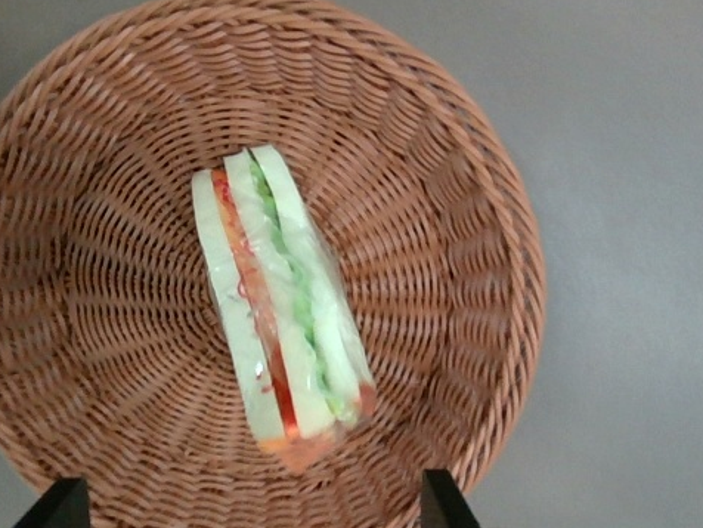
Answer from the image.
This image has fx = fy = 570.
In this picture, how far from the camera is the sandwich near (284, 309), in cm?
22.6 centimeters.

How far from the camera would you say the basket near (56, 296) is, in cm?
31.7 centimeters.

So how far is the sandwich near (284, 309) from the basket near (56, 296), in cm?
16.6 centimeters.

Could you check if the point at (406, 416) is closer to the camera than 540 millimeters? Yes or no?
Yes.

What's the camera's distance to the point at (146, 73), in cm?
28.2 centimeters.

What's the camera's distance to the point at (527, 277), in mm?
270 millimeters.

